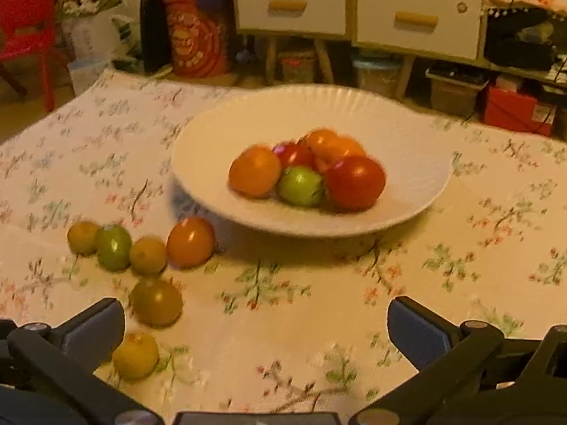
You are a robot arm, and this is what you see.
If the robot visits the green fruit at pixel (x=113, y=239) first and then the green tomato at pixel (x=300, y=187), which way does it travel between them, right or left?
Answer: right
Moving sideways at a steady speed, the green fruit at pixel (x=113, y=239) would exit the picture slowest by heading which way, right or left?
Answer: right
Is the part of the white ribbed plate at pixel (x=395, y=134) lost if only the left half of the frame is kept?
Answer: yes
